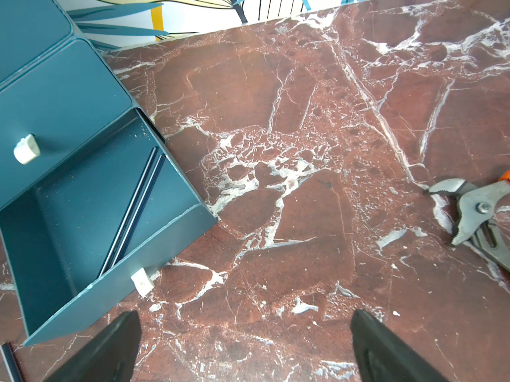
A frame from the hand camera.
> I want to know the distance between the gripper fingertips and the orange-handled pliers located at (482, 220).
about 25.8 centimetres
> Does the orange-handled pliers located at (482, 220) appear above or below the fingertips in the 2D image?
above
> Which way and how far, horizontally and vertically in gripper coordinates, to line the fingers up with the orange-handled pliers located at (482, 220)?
22.7 centimetres to the right, 2.7 centimetres down
